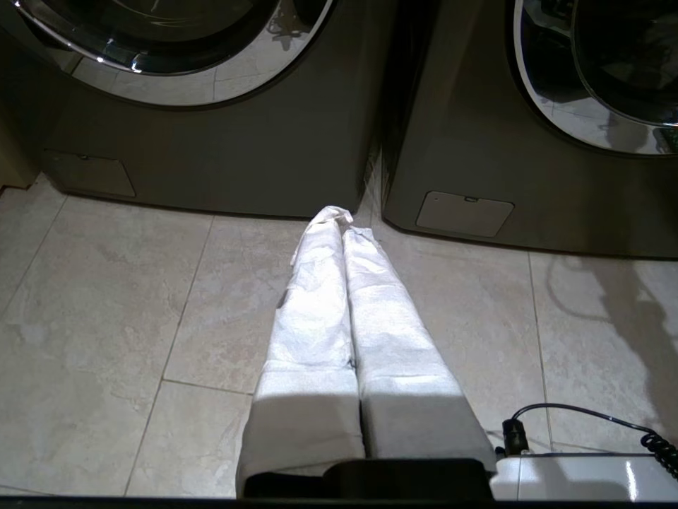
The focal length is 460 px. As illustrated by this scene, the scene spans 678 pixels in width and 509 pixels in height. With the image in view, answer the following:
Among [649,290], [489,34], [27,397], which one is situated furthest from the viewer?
[649,290]

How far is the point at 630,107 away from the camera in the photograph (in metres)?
0.692

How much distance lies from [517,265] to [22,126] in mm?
1015

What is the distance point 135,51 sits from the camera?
0.669 meters

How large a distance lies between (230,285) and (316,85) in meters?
0.425

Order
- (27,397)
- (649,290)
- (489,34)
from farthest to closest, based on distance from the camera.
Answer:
(649,290) > (27,397) > (489,34)

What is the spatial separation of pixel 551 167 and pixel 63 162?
2.997 ft

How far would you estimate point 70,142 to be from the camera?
0.823 metres

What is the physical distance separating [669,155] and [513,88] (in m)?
0.290

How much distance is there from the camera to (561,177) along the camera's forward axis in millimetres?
817

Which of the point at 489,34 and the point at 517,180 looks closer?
the point at 489,34

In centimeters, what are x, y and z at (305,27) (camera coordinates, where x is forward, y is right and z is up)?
(61.4, -4.7, 30.5)

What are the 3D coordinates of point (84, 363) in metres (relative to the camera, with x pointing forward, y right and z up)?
(0.793, -0.468, -0.200)

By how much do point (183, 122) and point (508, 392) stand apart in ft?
2.441

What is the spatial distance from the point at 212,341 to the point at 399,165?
0.479 m

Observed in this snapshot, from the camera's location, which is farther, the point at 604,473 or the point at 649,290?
the point at 649,290

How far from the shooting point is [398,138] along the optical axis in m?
0.849

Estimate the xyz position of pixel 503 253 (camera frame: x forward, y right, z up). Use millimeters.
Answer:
(1007, 345, 2)

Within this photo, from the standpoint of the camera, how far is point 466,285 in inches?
37.64

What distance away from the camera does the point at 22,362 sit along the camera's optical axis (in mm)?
781

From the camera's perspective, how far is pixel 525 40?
61.1 centimetres

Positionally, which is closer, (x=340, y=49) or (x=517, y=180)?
(x=340, y=49)

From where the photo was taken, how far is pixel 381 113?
89.8cm
